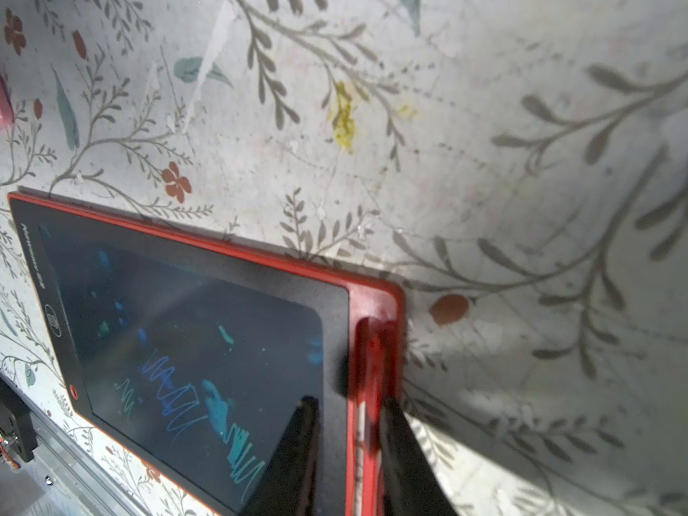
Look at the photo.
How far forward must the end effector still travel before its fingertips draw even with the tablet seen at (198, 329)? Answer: Looks like 3.4 cm.
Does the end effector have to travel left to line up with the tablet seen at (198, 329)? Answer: yep
